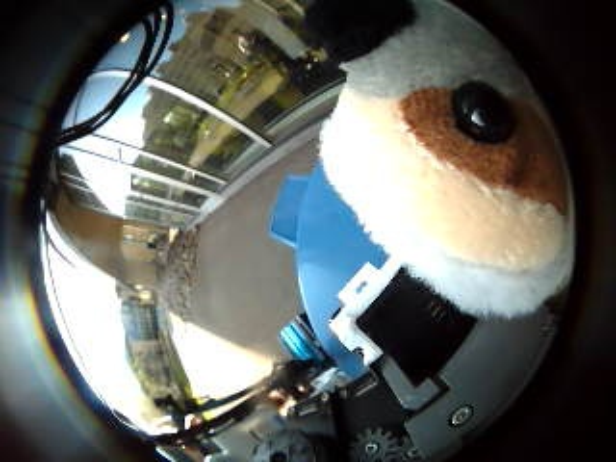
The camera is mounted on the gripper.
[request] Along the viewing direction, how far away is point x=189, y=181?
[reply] It's roughly 6.8 feet from the lens.
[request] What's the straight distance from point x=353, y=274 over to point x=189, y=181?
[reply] Looks like 9.5 feet.
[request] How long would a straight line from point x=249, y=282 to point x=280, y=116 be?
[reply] Somewhere around 6.8 feet.
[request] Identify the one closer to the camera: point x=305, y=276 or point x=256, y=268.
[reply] The closer one is point x=305, y=276.
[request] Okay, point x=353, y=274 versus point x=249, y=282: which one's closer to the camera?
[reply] Closer: point x=353, y=274
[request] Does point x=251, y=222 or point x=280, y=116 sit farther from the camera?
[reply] That would be point x=251, y=222.
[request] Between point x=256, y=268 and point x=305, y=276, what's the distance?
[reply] My estimate is 4.9 feet.
